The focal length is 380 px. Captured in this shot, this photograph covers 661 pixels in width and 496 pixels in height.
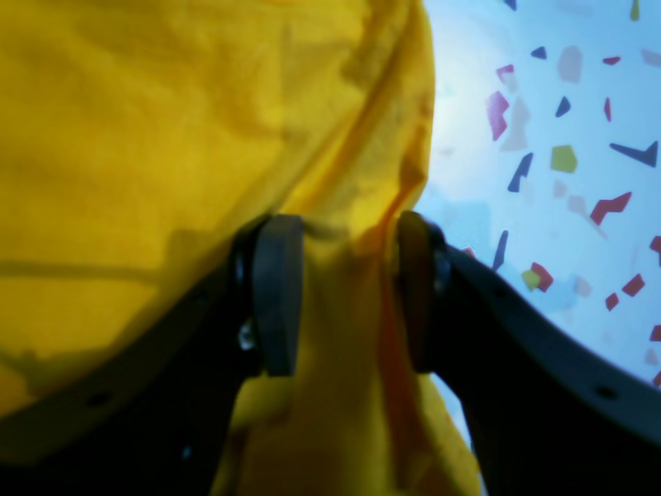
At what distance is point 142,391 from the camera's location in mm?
58

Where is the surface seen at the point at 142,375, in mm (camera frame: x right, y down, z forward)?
(-30, 20, 62)

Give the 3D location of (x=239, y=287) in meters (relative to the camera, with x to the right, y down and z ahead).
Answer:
(-0.020, 0.009, 0.083)

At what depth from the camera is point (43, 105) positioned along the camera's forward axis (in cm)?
9.7

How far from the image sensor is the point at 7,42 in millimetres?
94

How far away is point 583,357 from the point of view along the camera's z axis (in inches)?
2.29

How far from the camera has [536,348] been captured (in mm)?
60

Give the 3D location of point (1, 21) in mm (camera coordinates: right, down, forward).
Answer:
(-80, -55, 93)

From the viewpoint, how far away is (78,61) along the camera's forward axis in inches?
3.91

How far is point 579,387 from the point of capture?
5.2cm

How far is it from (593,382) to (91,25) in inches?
5.27

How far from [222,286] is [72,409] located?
0.035 metres

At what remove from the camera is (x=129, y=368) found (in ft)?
0.207

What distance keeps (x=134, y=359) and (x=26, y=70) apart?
0.082 metres

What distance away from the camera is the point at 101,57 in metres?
0.101
